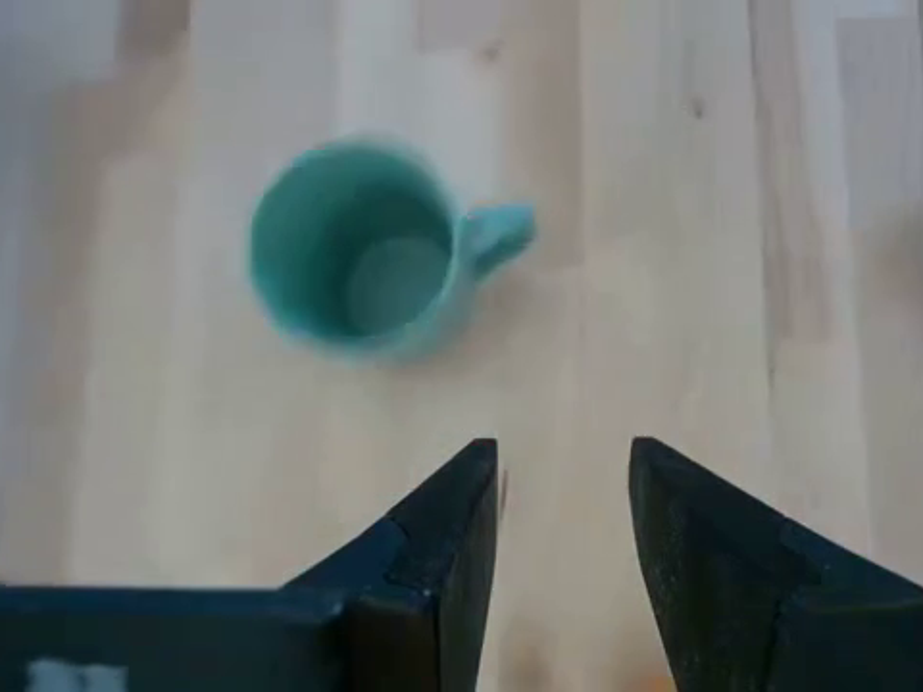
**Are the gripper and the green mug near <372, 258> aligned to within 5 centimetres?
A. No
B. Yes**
A

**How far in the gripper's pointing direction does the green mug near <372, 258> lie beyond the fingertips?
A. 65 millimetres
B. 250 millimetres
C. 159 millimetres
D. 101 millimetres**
B

